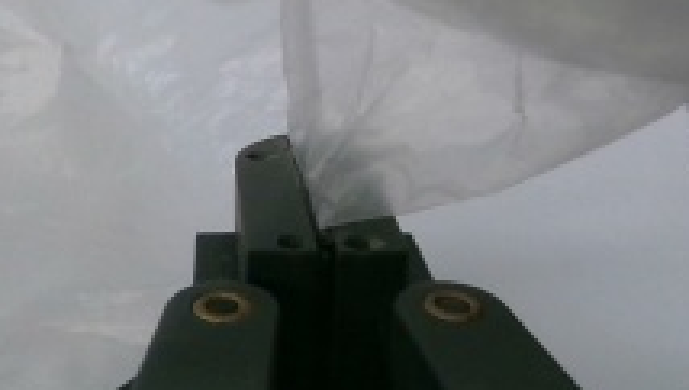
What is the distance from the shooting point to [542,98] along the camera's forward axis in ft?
0.505

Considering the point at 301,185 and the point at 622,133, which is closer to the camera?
the point at 301,185

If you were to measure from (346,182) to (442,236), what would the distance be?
0.054 meters

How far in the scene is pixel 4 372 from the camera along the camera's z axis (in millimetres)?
158

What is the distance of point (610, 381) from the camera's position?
0.443ft

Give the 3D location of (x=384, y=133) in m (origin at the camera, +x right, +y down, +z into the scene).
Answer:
(0.007, -0.011, 0.128)

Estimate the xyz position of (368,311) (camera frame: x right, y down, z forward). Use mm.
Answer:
(3, 13, 83)

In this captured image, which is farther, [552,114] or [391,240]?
[552,114]

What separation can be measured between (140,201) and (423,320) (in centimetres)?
11.5

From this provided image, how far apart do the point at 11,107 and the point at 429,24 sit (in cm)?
11.8

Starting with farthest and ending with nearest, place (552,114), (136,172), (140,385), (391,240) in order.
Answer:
1. (136,172)
2. (552,114)
3. (391,240)
4. (140,385)

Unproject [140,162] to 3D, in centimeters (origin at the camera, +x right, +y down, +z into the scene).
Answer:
(-5.3, -0.8, 17.6)

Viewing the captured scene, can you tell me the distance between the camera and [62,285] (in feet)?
0.541

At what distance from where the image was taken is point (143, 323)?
0.156 m

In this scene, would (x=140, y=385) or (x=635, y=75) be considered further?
(x=635, y=75)

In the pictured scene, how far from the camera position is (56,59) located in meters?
0.195

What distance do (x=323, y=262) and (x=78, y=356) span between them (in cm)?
9.9

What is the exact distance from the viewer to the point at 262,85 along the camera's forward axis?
7.17 inches

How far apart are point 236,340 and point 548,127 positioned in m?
0.103

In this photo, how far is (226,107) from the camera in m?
0.180

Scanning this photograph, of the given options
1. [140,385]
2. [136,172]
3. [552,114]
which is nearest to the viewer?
[140,385]

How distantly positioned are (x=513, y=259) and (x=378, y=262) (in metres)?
0.076

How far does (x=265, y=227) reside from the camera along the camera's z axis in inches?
3.37
